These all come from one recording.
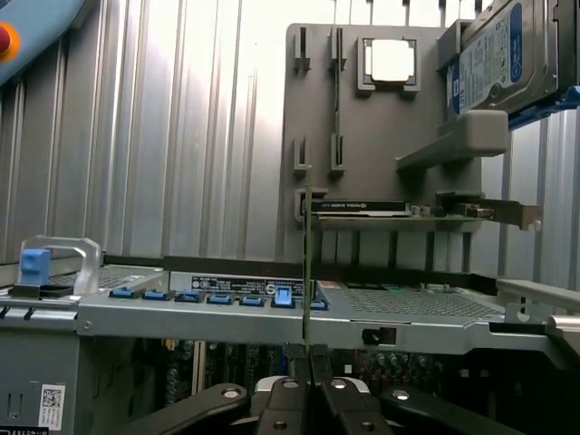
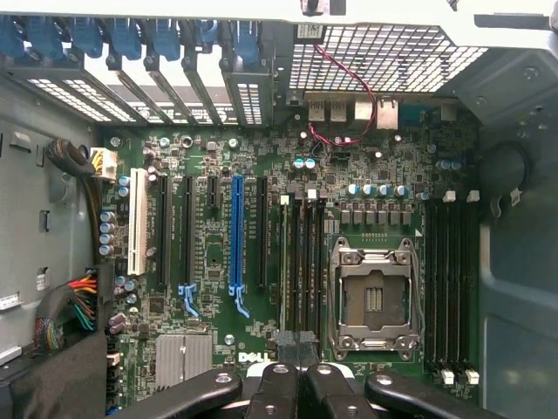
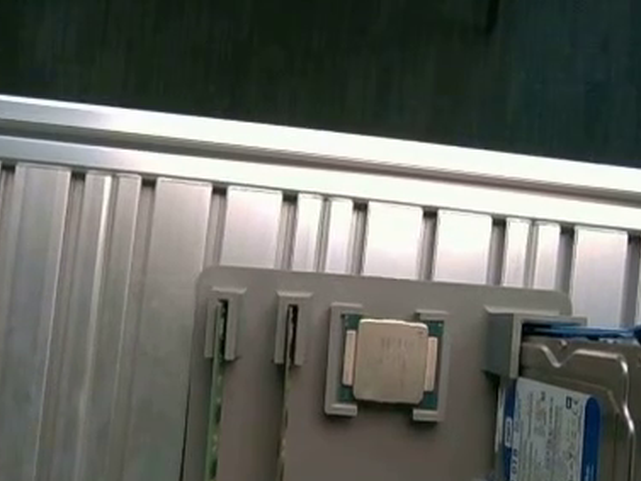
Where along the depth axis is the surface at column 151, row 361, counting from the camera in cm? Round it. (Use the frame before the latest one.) From the look of it, the surface at column 151, row 361 is 29 centimetres from the camera.
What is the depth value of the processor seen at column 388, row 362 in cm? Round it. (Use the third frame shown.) The estimated depth of the processor seen at column 388, row 362 from the camera is 35 centimetres.
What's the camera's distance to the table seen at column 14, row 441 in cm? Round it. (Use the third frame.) The table seen at column 14, row 441 sits 35 centimetres from the camera.
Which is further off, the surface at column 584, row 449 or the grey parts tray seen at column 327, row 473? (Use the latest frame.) Between the surface at column 584, row 449 and the grey parts tray seen at column 327, row 473, the object deeper in the scene is the grey parts tray seen at column 327, row 473.
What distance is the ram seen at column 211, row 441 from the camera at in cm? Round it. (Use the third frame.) The range from the camera to the ram seen at column 211, row 441 is 34 centimetres.
